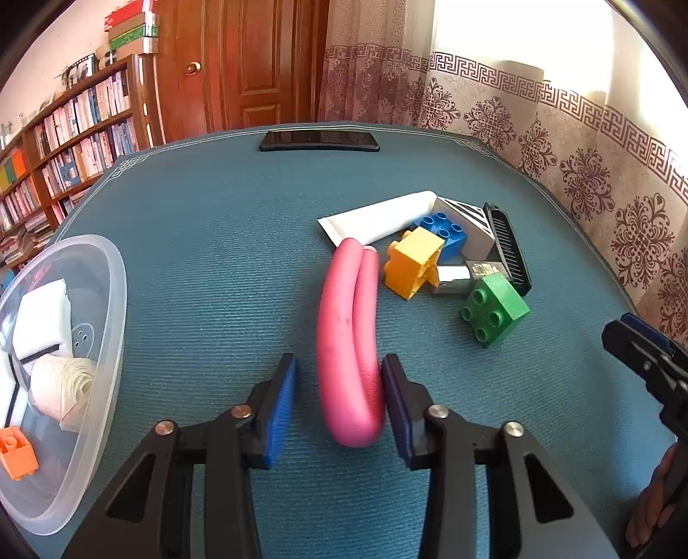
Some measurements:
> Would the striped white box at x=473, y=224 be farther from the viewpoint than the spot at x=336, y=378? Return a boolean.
true
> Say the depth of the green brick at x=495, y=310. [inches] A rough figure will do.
5 in
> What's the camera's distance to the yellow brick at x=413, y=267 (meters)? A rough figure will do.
0.14 m
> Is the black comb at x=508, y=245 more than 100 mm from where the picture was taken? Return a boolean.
true
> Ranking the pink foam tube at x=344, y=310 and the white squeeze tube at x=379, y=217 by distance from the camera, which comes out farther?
the white squeeze tube
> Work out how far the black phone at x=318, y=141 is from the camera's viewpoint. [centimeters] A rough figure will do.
32 cm
